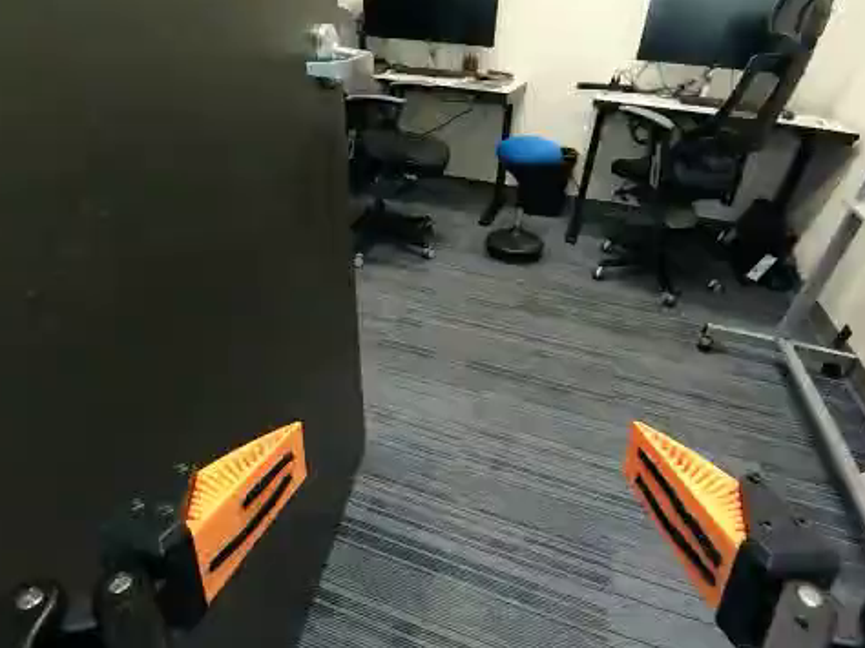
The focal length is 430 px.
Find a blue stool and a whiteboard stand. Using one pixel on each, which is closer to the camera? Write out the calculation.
Blue stool: at (531, 159), depth: about 202.8 cm
Whiteboard stand: at (864, 210), depth: about 134.6 cm
Compare the depths: 134.6 < 202.8
Closer: whiteboard stand
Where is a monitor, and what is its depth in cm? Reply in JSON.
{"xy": [426, 4], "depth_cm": 250.2}
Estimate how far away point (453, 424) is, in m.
1.41
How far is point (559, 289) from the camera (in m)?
2.17
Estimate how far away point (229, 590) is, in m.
0.57
